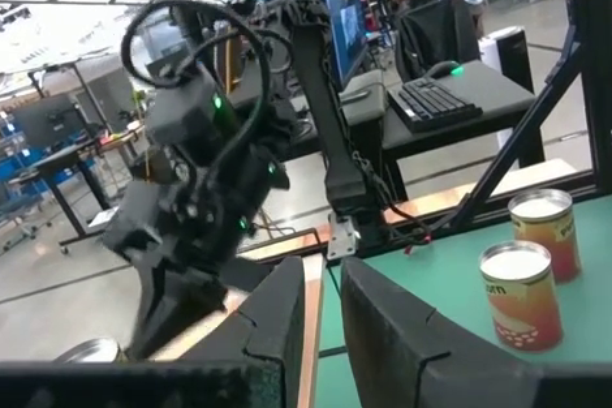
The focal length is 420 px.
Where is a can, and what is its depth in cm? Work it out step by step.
Pixel: (516, 262)
Edges: (511, 241), (530, 350)
Size in pixels = sqrt((530 - 511)**2 + (350 - 241)**2) = 111 px
Real size ~ 11.5 cm
Distance = focal length * real size / size in pixels = 420 * 11.5 / 111 = 43.5 cm
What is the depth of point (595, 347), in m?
0.420
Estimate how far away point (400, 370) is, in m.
0.065
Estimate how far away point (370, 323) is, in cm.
7.8
